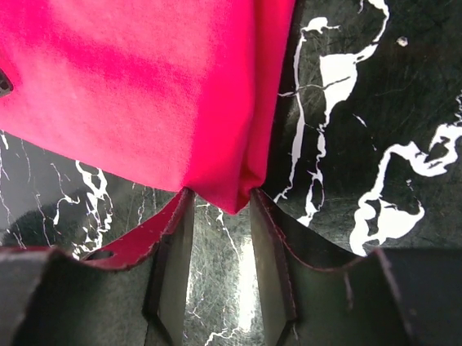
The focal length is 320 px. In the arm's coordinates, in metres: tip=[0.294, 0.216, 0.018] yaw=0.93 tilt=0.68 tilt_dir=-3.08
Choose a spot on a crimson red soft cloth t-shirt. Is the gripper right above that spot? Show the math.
Crimson red soft cloth t-shirt: pixel (141, 59)
Going straight down, the gripper lands at: (221, 195)
Gap right in the picture ≈ -0.028 m
Gap up in the picture ≈ 0.060 m
Picture right, in the arm's axes = (cos(yaw), sin(yaw)) = (cos(0.93), sin(0.93)) = (0.598, 0.802)
Picture up, in the arm's axes = (-sin(yaw), cos(yaw)) = (-0.802, 0.598)
Move = gap right × picture right + gap up × picture up = -0.028 × (0.598, 0.802) + 0.060 × (-0.802, 0.598) = (-0.065, 0.013) m
Goal = tip + move = (0.294, 0.216) + (-0.065, 0.013) = (0.229, 0.229) m
Distance to move = √((-0.065)² + 0.013²) = 0.066 m
Lined up (within 0.02 m)? 0.066 ≥ 0.02, so no
